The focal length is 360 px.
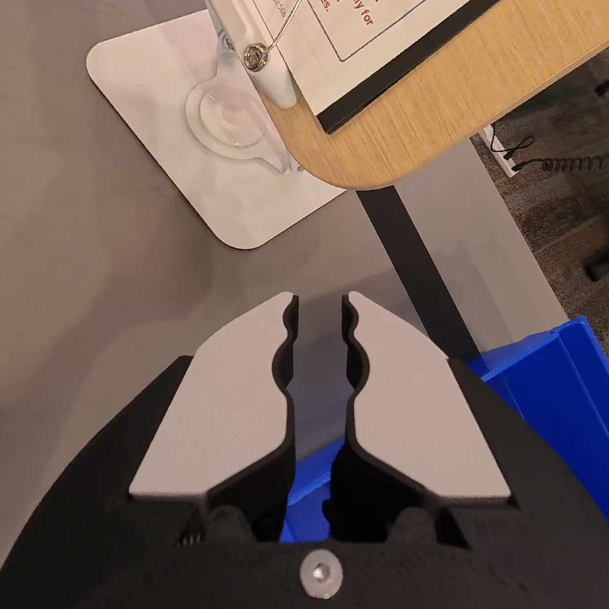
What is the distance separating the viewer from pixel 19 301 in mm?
276

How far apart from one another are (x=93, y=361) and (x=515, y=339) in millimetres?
412

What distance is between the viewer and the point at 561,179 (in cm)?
158.7

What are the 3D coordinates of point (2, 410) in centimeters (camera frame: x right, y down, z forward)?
(-20.6, 7.4, 25.6)

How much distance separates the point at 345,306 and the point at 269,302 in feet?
0.081

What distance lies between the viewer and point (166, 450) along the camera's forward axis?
2.77 inches

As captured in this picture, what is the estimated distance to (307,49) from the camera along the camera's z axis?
17.2cm

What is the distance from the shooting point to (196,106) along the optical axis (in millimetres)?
348

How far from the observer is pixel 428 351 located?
3.77 inches

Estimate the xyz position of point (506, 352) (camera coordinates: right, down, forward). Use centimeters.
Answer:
(17.5, 4.3, 30.2)

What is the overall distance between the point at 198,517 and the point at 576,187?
81.27 inches

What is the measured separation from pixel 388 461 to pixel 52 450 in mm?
279

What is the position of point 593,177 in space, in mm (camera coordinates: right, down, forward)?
(1357, -582, 1655)

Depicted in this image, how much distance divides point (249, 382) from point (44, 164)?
319 mm

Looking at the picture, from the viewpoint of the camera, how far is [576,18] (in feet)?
0.445

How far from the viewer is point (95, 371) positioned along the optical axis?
0.909ft

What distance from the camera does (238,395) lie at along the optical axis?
83 millimetres

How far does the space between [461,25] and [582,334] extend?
0.259m

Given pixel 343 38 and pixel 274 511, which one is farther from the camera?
pixel 274 511
